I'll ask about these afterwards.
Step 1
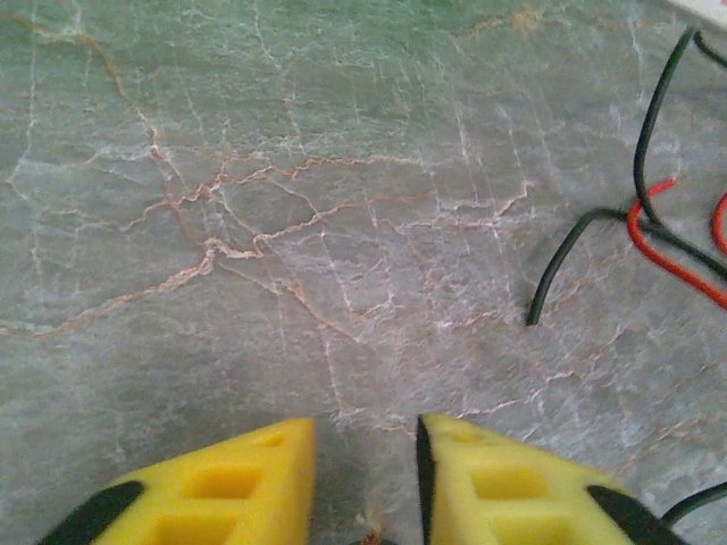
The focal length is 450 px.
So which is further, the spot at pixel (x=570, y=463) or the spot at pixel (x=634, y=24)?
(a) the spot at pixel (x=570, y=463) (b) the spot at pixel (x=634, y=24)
(b)

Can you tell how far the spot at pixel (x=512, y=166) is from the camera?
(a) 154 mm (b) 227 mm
(a)

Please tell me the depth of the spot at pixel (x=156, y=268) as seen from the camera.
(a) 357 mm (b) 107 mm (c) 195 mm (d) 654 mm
(b)

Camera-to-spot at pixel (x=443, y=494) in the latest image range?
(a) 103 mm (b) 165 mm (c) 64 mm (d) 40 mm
(c)

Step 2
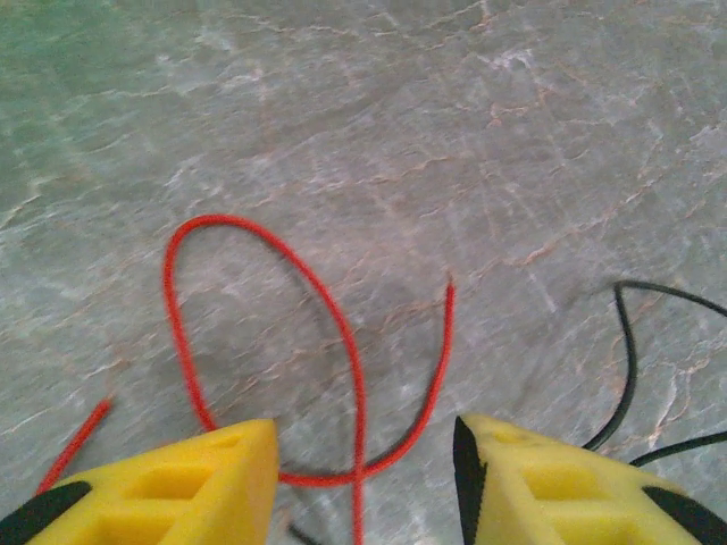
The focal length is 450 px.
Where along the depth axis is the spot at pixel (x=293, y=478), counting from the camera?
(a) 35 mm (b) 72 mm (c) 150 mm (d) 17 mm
(c)

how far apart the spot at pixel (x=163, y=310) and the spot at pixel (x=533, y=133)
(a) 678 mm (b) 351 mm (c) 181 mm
(c)

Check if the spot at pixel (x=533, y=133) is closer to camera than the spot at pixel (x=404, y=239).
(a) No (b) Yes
(a)

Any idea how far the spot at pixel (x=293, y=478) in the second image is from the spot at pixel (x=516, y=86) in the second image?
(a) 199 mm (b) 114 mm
(a)

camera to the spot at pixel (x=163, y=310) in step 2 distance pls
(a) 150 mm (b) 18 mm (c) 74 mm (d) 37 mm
(a)

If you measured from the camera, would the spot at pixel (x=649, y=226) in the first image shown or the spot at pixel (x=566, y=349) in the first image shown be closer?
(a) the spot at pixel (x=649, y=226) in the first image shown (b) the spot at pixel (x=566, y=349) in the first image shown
(b)

